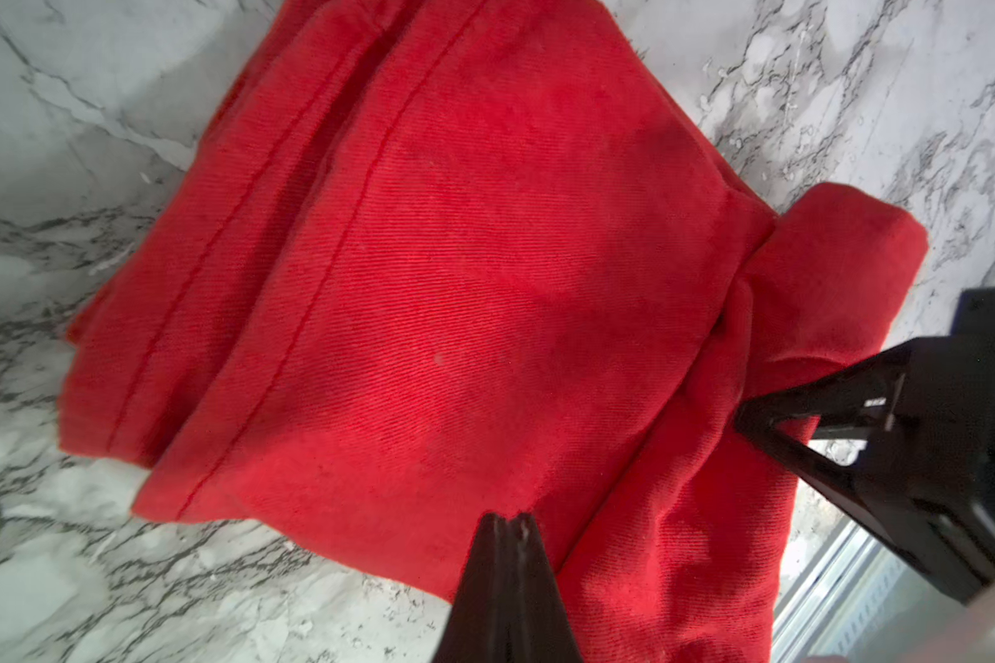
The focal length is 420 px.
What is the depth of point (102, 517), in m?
0.135
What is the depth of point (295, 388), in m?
0.131
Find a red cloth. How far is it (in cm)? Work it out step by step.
Location: (458, 297)
Edges: (386, 576), (606, 11)
Size in the image = sqrt((606 - 386)^2 + (576 - 11)^2) = 606 px
Real size: about 22.0 cm
Distance from the camera = focal length * real size / size in the image = 420 * 22.0 / 606 = 15.2 cm
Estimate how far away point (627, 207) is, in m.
0.171
